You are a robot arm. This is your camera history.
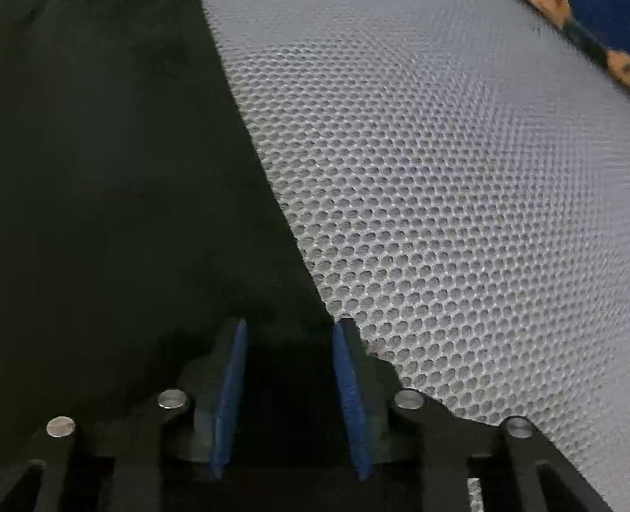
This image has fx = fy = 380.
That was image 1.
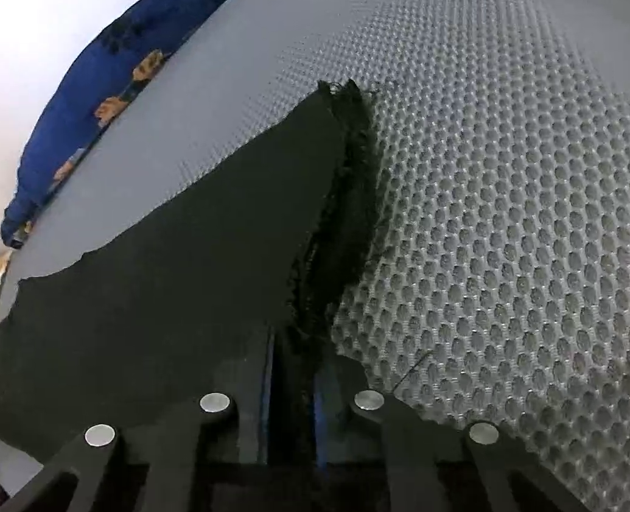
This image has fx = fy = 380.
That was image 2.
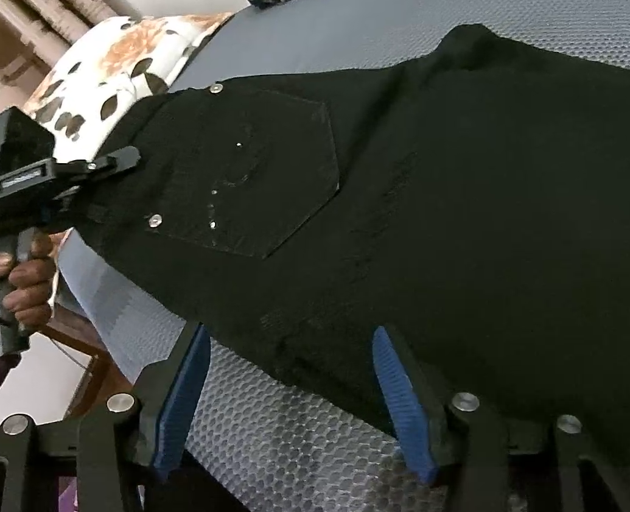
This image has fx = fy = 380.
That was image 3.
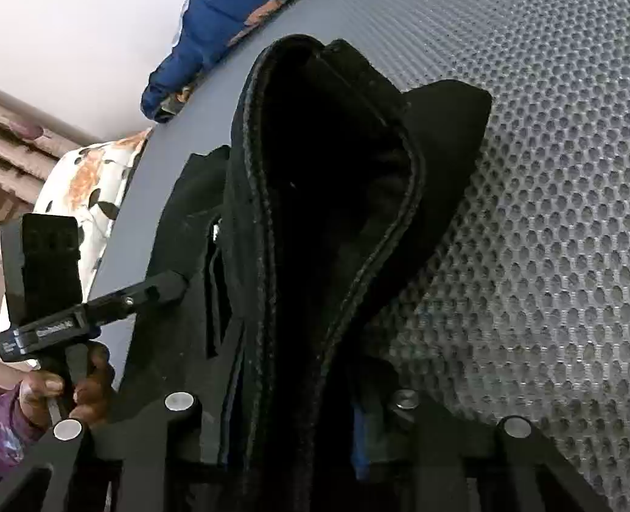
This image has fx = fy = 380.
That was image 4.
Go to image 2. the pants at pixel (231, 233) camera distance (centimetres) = 18.2
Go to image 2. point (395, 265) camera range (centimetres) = 12.5
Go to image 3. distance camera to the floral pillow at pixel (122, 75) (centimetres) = 57.2
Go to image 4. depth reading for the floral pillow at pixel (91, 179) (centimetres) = 76.1
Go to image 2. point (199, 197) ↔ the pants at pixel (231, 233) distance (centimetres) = 5.0
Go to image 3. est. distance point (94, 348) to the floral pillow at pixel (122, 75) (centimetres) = 95.0
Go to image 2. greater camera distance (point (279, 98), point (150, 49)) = point (150, 49)
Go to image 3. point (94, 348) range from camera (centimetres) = 111.5
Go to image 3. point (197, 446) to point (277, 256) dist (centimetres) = 11.9
